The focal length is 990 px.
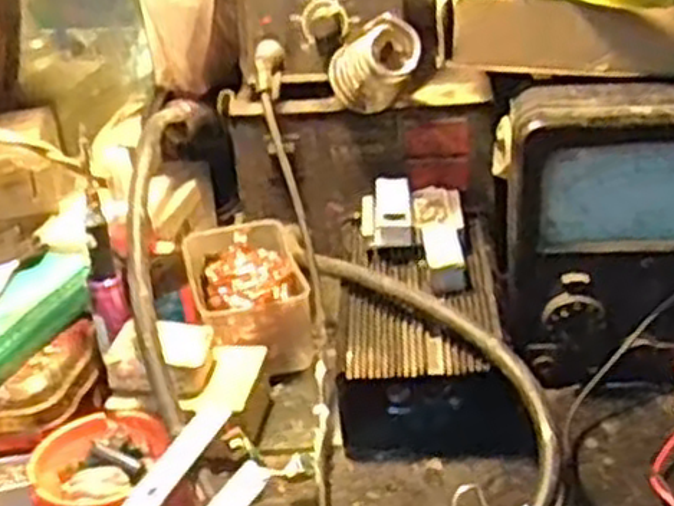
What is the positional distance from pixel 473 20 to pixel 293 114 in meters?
0.175

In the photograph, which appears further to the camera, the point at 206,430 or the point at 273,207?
the point at 273,207

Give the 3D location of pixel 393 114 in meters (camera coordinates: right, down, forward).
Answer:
(0.040, -0.097, 0.710)

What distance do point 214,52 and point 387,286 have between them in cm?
23.7

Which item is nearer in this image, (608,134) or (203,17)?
(608,134)

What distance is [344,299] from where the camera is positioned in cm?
64.0

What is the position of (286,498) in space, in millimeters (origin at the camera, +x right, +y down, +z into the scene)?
(-28, 140, 554)

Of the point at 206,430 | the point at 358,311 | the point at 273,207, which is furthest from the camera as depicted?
the point at 273,207

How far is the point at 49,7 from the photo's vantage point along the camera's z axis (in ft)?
4.136

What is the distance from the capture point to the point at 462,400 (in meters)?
0.603

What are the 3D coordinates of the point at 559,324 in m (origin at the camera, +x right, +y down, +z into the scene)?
(0.135, 0.044, 0.592)

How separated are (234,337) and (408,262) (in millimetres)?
123

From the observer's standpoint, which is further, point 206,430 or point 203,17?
point 203,17

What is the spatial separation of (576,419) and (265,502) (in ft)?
0.650

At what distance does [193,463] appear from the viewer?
0.512 m

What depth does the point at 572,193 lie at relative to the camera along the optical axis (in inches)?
22.79

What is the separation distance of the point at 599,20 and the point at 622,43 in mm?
22

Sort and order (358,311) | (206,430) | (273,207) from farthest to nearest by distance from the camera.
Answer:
1. (273,207)
2. (358,311)
3. (206,430)

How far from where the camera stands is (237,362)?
600 millimetres

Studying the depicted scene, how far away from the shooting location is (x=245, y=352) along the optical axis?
61.0 centimetres

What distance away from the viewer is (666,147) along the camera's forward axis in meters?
0.556

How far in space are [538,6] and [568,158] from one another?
0.088 metres

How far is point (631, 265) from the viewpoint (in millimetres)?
589
